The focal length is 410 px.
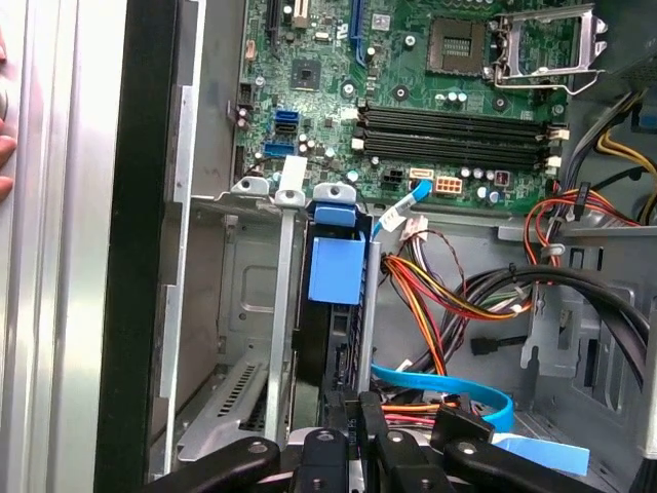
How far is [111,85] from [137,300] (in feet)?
0.812

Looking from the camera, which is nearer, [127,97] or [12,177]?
[127,97]

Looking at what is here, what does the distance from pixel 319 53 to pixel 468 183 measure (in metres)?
0.149

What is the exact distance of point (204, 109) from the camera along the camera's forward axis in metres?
0.243

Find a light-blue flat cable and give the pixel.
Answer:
(441,385)

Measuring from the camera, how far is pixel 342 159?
306 millimetres

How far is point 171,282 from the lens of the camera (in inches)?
6.27

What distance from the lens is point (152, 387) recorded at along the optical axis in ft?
0.510

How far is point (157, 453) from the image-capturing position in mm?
160

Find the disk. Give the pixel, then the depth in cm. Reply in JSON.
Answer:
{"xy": [336, 269], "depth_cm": 16.7}

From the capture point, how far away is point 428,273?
26.6cm

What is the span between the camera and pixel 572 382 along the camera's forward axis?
0.272 m

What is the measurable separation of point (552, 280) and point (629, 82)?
0.154 meters

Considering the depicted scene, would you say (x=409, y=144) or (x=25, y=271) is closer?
(x=409, y=144)

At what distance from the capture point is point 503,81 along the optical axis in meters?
0.303

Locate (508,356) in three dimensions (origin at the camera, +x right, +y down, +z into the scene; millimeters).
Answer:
(146, 85, 328)

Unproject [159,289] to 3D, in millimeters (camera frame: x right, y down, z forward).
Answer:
(-65, 14, 155)

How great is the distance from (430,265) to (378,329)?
6.5 centimetres

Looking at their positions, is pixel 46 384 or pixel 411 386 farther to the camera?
pixel 46 384
